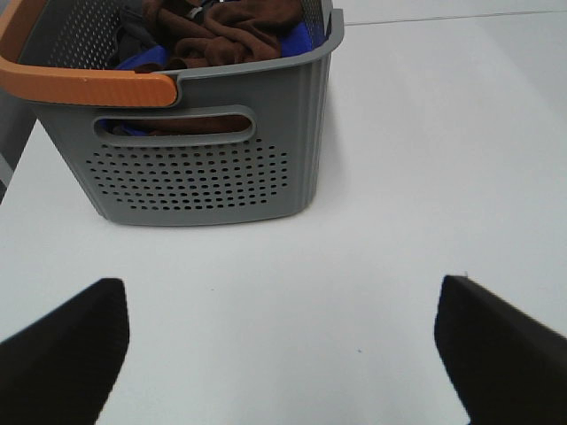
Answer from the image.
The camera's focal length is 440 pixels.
Hey, the gripper's getting a bit close to the orange handle @ <84, 84> — which way should it scoot sideways to back off? Answer: right
To get the orange handle @ <84, 84> onto the grey perforated basket @ <205, 169>, is the required image direction down or up? Answer: down
relative to the orange handle @ <84, 84>, is the grey perforated basket @ <205, 169> left or right in the picture? Answer: right
